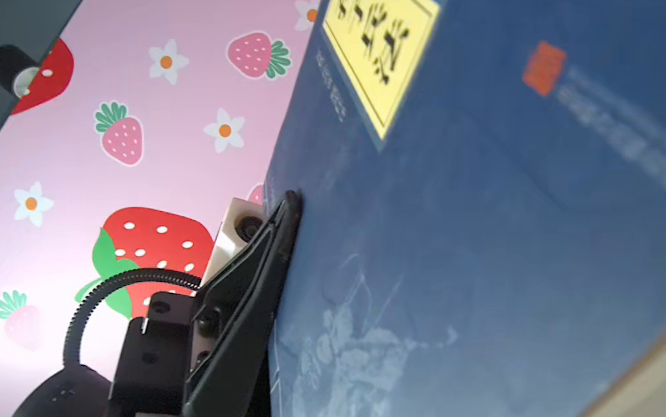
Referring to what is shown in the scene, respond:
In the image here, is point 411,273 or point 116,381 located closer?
point 411,273

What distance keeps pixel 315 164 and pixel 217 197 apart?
1.864ft

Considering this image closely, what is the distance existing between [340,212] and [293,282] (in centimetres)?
3.9

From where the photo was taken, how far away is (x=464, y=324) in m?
0.067

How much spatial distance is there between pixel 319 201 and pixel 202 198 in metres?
0.590

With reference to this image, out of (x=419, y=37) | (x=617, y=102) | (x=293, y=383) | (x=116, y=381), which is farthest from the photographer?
(x=116, y=381)

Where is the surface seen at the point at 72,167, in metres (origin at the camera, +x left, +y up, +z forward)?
(0.397, 0.054, 0.731)

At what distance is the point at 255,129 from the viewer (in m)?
0.711

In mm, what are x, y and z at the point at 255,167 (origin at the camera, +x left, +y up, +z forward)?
(117, 55, 706)

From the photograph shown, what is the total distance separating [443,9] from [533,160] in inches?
1.93

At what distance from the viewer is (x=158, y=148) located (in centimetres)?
72.2

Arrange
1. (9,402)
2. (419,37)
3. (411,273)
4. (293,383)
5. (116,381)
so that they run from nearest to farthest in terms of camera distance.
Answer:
(411,273) → (419,37) → (293,383) → (116,381) → (9,402)

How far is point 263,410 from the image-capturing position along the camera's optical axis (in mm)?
172

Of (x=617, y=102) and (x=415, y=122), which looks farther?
(x=415, y=122)

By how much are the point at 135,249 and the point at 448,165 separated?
2.336 feet

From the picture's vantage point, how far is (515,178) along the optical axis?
0.203ft

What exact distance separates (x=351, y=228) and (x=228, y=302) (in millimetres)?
99

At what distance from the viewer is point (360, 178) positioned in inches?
4.72

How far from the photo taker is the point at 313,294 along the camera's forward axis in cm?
13.7

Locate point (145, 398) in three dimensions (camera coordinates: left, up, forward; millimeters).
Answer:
(77, -74, 183)

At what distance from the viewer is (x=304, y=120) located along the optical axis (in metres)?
0.191

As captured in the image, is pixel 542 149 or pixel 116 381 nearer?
pixel 542 149

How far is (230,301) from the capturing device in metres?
0.197
